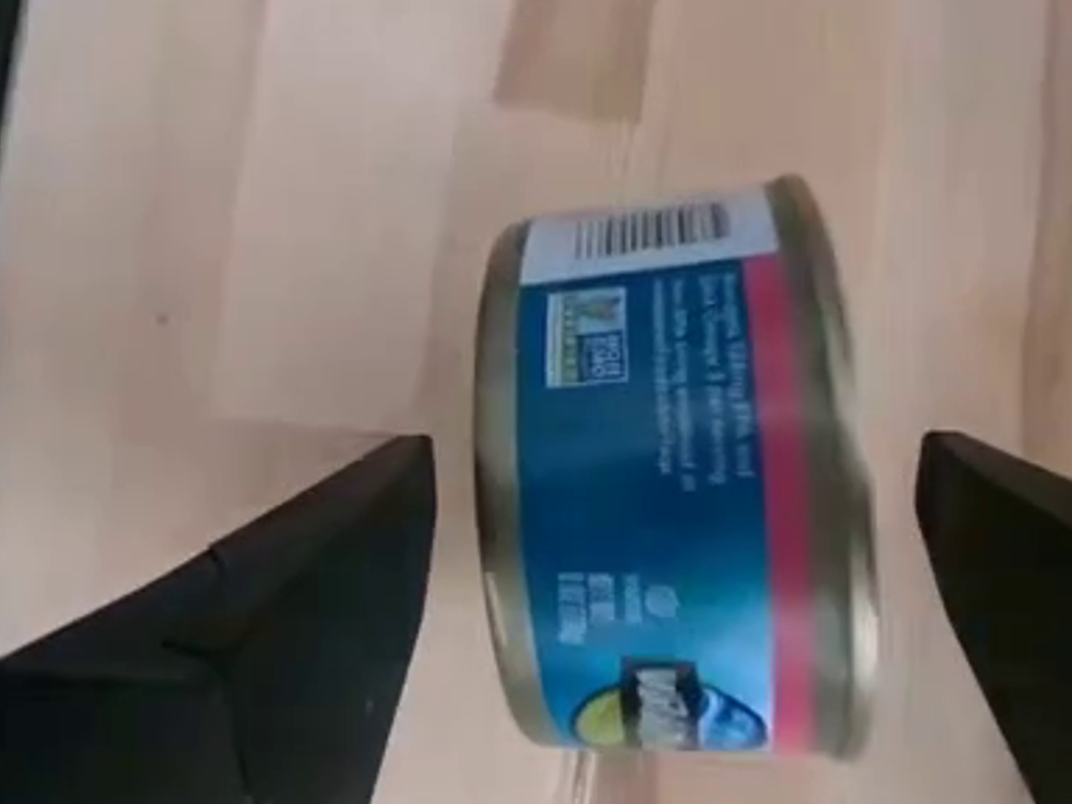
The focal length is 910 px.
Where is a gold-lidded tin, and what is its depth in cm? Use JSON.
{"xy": [671, 473], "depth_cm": 10.0}
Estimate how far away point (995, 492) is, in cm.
8.9
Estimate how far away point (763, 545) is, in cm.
9.8
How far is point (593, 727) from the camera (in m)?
0.11
